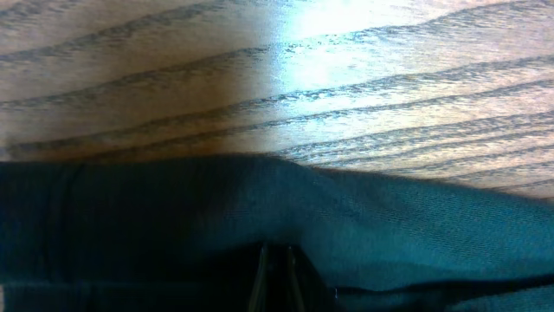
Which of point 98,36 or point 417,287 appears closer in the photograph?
point 98,36

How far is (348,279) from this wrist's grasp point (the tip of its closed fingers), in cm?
3.4

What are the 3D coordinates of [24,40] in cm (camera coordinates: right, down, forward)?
(-6.6, -3.0, 7.2)

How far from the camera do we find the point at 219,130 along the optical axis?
86mm

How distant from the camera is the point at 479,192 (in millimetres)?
108

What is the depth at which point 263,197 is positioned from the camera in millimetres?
91

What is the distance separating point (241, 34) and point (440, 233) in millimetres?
99

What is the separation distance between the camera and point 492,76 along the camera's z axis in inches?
3.79

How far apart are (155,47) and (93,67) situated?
0.02 m

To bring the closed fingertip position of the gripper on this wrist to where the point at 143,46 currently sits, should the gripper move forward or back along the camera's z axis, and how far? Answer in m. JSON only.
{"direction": "back", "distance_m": 0.018}

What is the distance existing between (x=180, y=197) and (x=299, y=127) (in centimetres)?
4.3

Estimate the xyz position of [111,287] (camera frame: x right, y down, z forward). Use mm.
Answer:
(-56, 44, 93)

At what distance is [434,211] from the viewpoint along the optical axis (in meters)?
0.10

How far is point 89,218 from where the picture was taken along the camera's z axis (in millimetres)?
86

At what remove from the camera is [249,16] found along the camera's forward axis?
0.260ft

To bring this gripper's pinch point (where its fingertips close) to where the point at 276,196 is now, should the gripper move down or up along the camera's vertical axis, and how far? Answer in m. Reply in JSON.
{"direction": "up", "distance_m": 0.021}

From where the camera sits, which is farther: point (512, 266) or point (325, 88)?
point (512, 266)

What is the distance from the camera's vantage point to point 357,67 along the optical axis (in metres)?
0.09

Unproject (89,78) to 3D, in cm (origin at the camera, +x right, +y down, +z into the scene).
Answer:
(-5.2, -2.2, 7.7)

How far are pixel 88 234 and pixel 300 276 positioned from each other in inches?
2.64

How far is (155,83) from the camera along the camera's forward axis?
3.14 inches

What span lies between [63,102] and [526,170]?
0.16 metres

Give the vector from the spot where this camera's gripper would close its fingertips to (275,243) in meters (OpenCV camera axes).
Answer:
(0.000, -0.004, 0.002)

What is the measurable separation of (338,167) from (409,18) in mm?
52

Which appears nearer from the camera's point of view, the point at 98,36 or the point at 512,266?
the point at 98,36
